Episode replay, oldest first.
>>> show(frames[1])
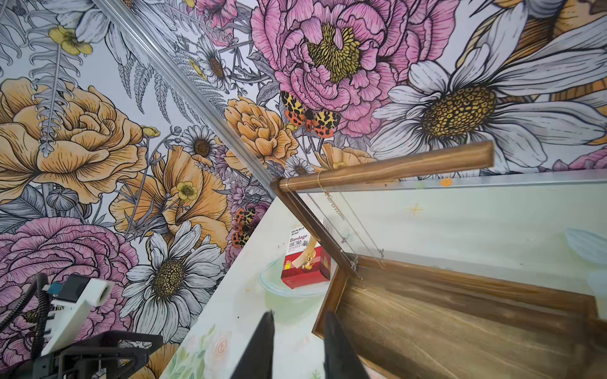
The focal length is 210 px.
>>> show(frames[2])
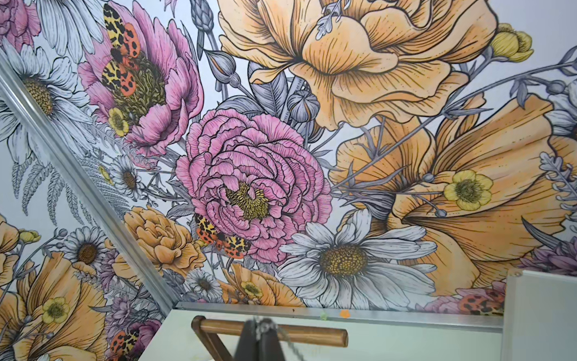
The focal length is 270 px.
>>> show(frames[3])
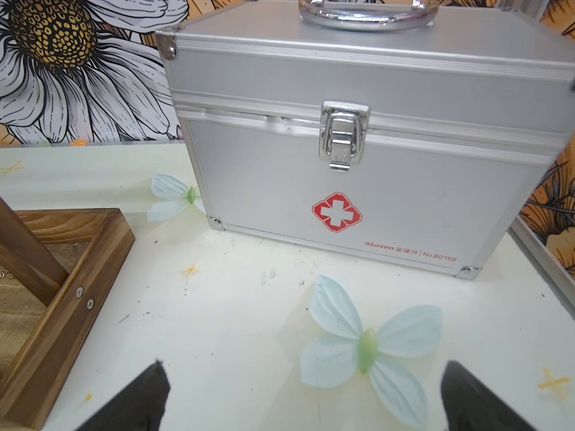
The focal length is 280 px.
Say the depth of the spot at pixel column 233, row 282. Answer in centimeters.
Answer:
25
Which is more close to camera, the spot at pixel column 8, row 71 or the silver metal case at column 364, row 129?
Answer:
silver metal case at column 364, row 129
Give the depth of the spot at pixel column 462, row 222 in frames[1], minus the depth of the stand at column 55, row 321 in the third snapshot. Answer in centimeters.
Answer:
17
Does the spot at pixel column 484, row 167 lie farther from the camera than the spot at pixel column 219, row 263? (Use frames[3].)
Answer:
No.
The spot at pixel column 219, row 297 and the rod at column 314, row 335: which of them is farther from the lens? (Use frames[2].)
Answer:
spot at pixel column 219, row 297
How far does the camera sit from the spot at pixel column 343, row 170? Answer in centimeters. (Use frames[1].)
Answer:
22
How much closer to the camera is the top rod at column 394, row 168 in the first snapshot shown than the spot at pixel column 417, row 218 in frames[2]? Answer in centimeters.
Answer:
31
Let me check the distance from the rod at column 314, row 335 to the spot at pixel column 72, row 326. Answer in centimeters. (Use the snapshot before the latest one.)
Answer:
70
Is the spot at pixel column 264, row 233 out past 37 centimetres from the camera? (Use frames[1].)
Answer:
Yes.
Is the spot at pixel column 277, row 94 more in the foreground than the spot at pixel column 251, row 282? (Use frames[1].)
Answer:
Yes.
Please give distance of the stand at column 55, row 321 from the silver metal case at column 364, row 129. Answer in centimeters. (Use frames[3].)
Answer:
23
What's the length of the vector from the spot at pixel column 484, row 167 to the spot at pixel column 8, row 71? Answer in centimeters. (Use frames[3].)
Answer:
56
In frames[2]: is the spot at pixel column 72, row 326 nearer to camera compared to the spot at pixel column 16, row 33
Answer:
No.
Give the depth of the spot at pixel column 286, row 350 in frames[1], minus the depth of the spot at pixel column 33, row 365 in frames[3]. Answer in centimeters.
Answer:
24
